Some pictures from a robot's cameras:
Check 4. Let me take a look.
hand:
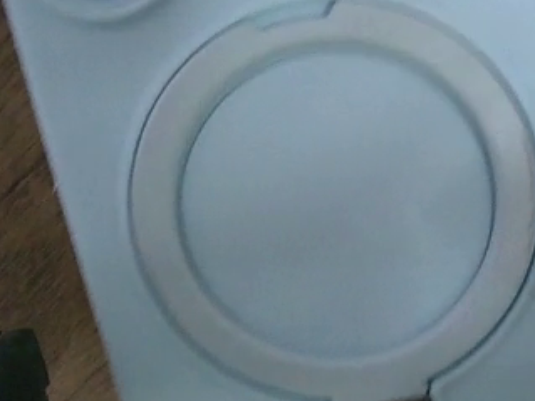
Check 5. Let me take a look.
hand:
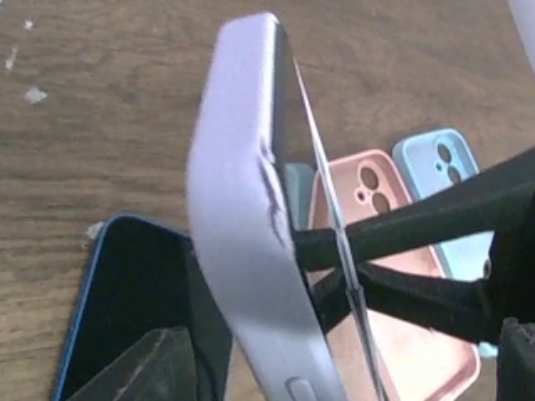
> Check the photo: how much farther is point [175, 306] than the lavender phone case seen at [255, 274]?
~8.3 inches
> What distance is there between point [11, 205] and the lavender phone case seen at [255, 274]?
~8.6 inches
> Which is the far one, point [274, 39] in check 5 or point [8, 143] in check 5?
point [8, 143] in check 5
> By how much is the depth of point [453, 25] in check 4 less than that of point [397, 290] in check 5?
4.3 inches
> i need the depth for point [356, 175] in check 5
~16.1 inches
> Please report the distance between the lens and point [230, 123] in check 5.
~3.8 inches
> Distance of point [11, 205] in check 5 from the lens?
~11.1 inches
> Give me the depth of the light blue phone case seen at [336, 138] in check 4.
~3.5 inches
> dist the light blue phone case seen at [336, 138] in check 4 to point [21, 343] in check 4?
~2.0 inches
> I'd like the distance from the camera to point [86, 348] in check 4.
~4.5 inches
